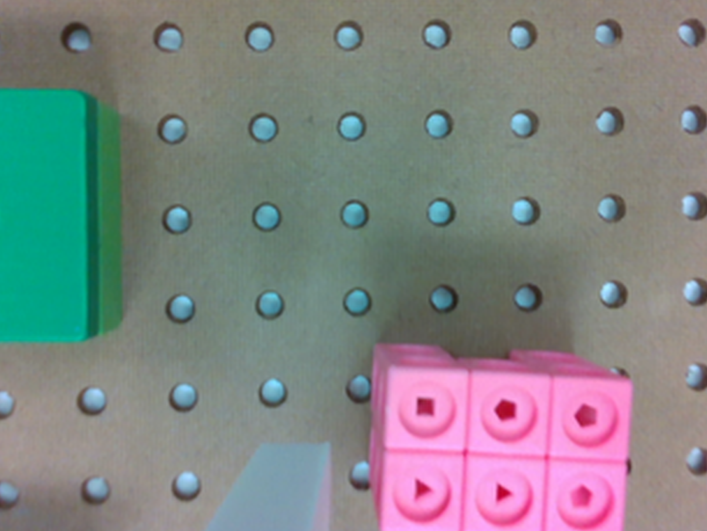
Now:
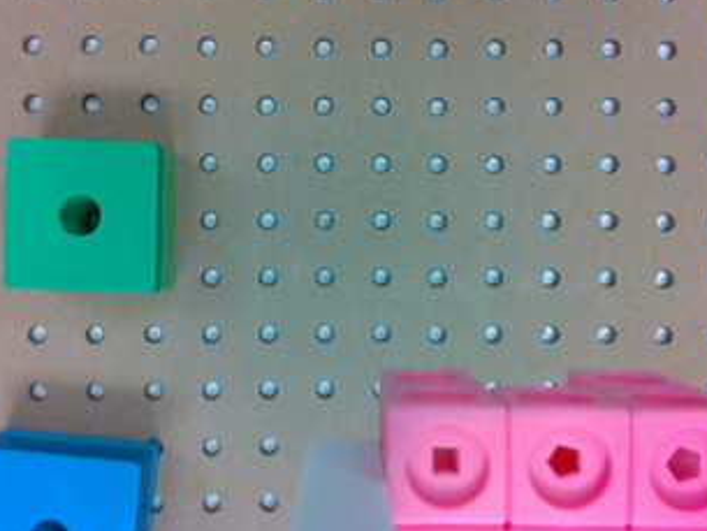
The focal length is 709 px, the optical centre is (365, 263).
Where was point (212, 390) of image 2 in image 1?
[186, 485]
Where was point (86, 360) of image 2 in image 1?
out of view
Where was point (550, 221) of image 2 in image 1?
[698, 205]
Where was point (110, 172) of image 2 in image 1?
[4, 141]
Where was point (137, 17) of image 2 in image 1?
out of view
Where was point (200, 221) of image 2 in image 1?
[161, 220]
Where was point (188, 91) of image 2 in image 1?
[137, 17]
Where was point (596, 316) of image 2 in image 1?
out of view
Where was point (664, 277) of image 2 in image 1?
out of view
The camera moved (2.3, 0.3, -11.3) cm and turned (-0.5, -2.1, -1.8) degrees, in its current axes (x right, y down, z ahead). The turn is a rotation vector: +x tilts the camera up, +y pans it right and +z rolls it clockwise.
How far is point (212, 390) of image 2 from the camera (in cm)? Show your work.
Same point in image 1: (186, 485)
Lens distortion: small
Corrected for the turn = (186, 485) rotated by (0.5, 2.1, 1.8) degrees = (207, 471)
Disparity in y = 471 - 390 = 81 px
Pixels from centre = 471 - 263 = 208 px
Depth = (focal length × move down - pixels from centre × move ahead) / disparity = (709 × 0.3 - 208 × (-11.3)) / 81 = (212.7 - (-2350.4)) / 81 = 2563.1 / 81 = 31.6 cm
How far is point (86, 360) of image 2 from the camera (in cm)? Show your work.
Same point in image 1: out of view, so can't triangulate
Estimated depth ≈ 31.9 cm
